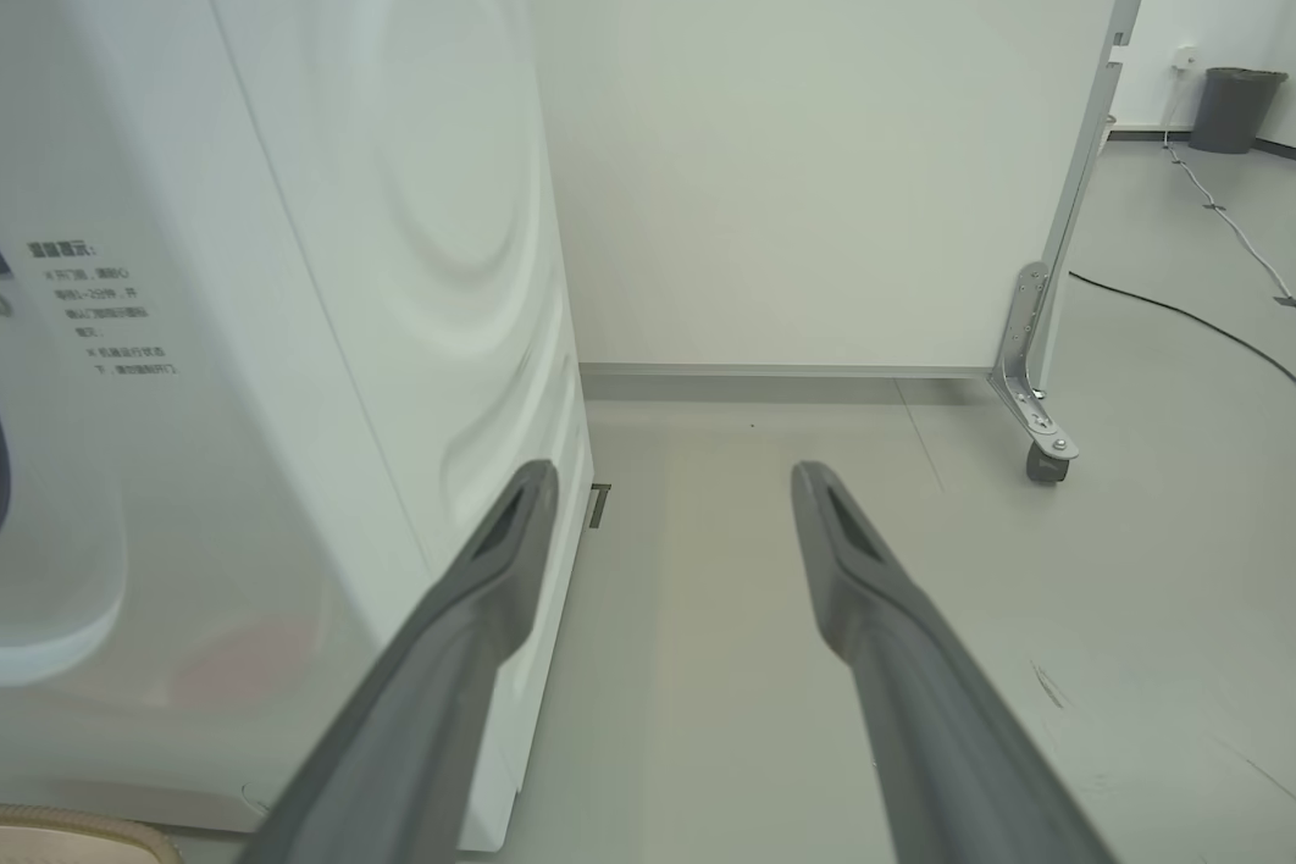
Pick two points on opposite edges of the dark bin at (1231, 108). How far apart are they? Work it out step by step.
True size ~ 25.0 cm
Edges: (1201, 101), (1264, 117)
Apparent size = sqrt((1264 - 1201)**2 + (117 - 101)**2) = 65 px
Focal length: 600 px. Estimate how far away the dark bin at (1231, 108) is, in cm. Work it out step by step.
Distance from the camera = focal length * true size / apparent size = 600 * 25.0 / 65 = 230.8 cm
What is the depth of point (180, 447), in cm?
21.3
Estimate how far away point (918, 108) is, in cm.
67.7
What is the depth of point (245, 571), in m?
0.253
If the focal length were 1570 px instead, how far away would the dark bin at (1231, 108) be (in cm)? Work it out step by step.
Distance from the camera = focal length * true size / apparent size = 1570 * 25.0 / 65 = 603.8 cm
